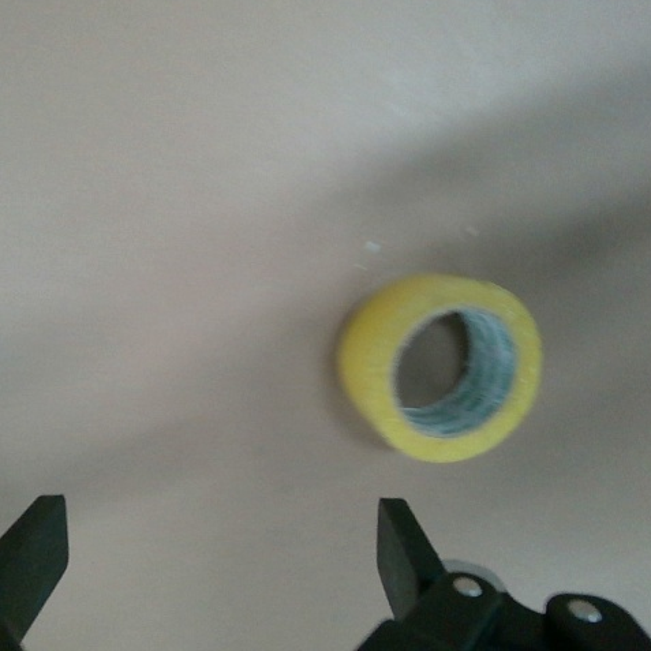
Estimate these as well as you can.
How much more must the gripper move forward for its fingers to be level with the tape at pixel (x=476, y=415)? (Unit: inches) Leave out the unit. 6.9
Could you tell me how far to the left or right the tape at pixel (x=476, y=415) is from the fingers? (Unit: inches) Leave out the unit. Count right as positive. +6.0
